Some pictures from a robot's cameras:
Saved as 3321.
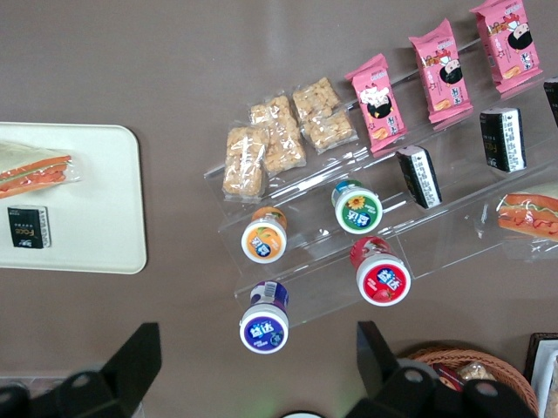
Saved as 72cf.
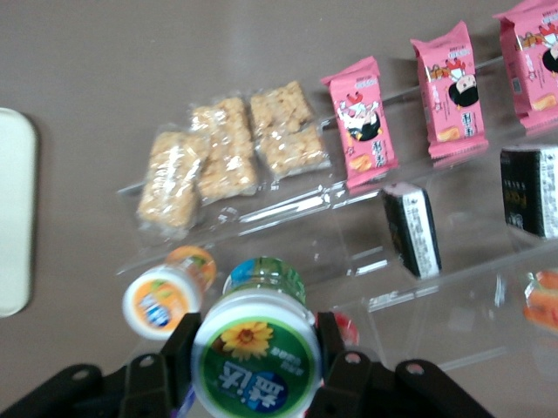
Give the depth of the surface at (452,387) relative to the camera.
0.091 meters
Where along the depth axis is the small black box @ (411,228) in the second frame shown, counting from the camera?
0.274 meters
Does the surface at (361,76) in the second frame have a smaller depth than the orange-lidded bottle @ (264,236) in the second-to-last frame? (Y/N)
Y
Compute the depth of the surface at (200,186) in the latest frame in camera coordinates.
0.365 meters
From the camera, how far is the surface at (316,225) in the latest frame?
0.418 meters
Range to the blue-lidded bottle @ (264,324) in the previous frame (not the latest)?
0.371 meters
